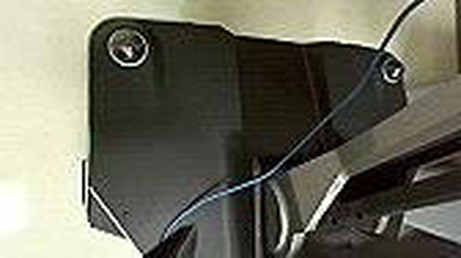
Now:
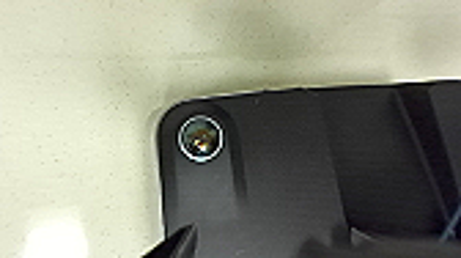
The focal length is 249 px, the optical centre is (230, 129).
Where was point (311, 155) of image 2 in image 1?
[222, 80]
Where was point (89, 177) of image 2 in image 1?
[27, 102]
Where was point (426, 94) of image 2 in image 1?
[321, 51]
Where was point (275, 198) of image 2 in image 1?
[188, 108]
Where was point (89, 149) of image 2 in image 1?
[29, 76]
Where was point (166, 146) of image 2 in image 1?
[97, 51]
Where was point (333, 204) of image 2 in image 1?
[234, 119]
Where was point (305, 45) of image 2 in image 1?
[249, 14]
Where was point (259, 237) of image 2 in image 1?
[171, 135]
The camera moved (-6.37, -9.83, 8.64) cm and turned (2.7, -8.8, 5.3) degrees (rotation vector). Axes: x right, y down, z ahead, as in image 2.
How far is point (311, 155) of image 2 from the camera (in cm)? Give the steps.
In image 1: (222, 80)
Lens distortion: small
With the camera's turn undone = (222, 80) rotated by (-2.7, 8.8, -5.3) degrees = (256, 91)
Parallax in y = 91 − 155 = -64 px
Pixels from centre = 91 − 129 = -38 px
Depth = (focal length × move down − pixels from centre × move ahead) ÷ parallax = (249 × (-9.83) − (-38) × 8.64) ÷ (-64) = (-2447.67 − (-328.32)) ÷ (-64) = -2119.35 ÷ (-64) = 33.1 cm
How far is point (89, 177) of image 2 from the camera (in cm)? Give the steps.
In image 1: (27, 102)
Lens distortion: small
With the camera's turn undone = (27, 102) rotated by (-2.7, 8.8, -5.3) degrees = (83, 131)
Parallax in y = 131 − 177 = -46 px
Pixels from centre = 131 − 129 = 2 px
Depth = (focal length × move down − pixels from centre × move ahead) ÷ parallax = (249 × (-9.83) − 2 × 8.64) ÷ (-46) = (-2447.67 − 17.28) ÷ (-46) = -2464.95 ÷ (-46) = 53.6 cm
